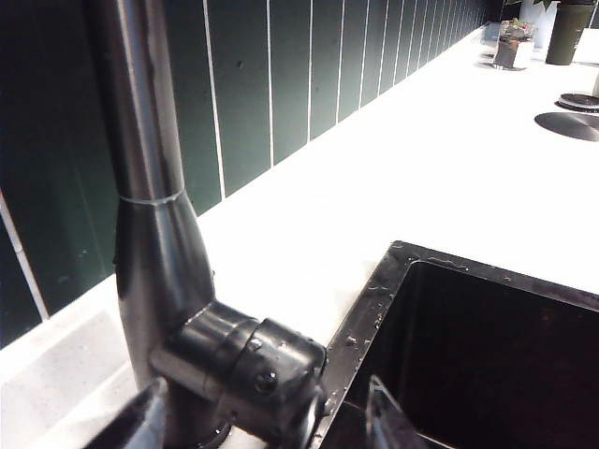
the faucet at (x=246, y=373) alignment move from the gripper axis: 1.5 cm left and 4.9 cm down
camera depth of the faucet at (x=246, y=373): 16.3 cm
